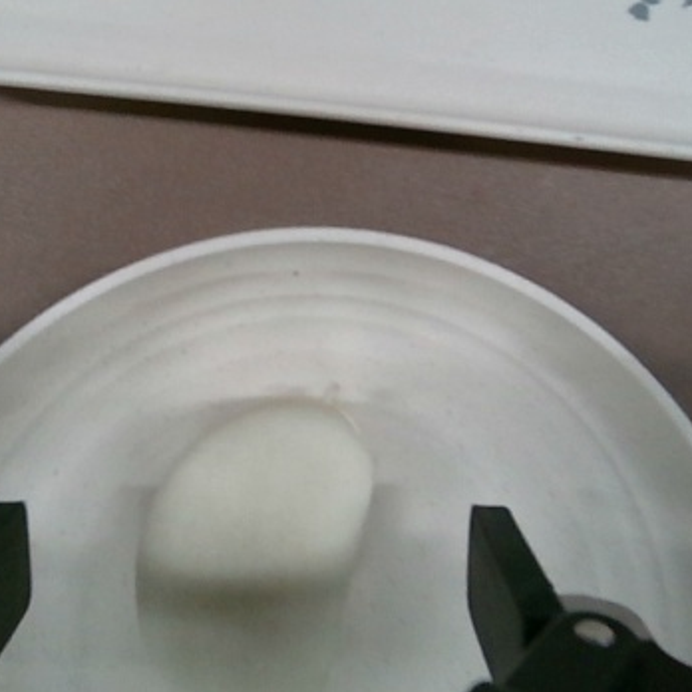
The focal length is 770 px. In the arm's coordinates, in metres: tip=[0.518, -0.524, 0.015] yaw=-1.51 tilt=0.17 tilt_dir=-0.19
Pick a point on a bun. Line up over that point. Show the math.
Bun: at (255, 498)
Spot straight below the gripper: (249, 542)
Gap right in the image: about 0.002 m
Gap up in the image: about 0.010 m
Image right, in the arm's axes = (cos(yaw), sin(yaw)) = (cos(-1.51), sin(-1.51)) = (0.061, -0.998)
Image up, in the arm's axes = (-sin(yaw), cos(yaw)) = (0.998, 0.061)
Move = gap right * image right + gap up * image up = 0.002 * (0.061, -0.998) + 0.010 * (0.998, 0.061) = (0.010, -0.001) m
Target = tip + move = (0.518, -0.524) + (0.010, -0.001) = (0.528, -0.525) m
Length of the move = sqrt(0.010^2 + (-0.001)^2) = 0.010 m
Lined up to begin with (within 0.02 m)? 0.010 < 0.02, so yes
